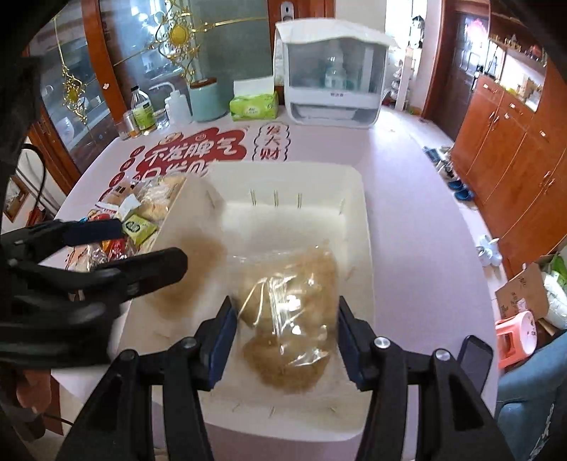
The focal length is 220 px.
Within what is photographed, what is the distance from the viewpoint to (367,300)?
0.187 m

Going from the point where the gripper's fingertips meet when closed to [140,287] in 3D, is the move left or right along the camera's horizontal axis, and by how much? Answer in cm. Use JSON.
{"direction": "left", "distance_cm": 6.0}

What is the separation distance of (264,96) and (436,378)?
26.02 inches

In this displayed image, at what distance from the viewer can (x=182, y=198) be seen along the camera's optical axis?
271mm

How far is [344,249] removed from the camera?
30.3 centimetres

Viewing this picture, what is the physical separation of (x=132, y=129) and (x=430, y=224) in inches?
37.38

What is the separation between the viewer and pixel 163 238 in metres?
0.236

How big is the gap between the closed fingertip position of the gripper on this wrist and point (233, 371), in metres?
0.157

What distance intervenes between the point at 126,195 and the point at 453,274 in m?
0.622

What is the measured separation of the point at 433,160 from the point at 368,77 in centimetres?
172.2

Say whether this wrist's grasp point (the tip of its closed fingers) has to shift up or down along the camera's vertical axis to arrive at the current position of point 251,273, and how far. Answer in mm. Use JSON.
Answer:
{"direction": "up", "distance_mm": 21}

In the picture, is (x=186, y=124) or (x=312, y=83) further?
(x=186, y=124)

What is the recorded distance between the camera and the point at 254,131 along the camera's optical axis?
51.1 centimetres

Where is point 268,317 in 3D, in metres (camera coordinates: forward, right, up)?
(0.102, -0.008, -0.036)

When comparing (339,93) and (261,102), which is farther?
(261,102)

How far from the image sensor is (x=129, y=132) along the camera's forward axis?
586 millimetres

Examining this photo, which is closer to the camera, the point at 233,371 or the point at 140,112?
the point at 233,371

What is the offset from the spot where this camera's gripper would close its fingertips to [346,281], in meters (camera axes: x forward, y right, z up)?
(0.139, 0.079, -0.012)

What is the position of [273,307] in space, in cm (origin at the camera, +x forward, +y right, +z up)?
(10.3, -0.5, -3.1)

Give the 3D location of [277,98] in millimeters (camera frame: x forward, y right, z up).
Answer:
(548, -20, 442)

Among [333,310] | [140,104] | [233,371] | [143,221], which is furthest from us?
[140,104]

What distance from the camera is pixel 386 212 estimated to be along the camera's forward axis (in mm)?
344

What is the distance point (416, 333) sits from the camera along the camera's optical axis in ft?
0.766

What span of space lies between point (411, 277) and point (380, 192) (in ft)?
0.566

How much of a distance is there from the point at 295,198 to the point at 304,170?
5.5cm

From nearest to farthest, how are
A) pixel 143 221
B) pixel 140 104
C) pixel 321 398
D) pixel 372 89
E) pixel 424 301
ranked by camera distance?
pixel 321 398, pixel 424 301, pixel 143 221, pixel 372 89, pixel 140 104

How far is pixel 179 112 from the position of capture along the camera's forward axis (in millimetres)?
549
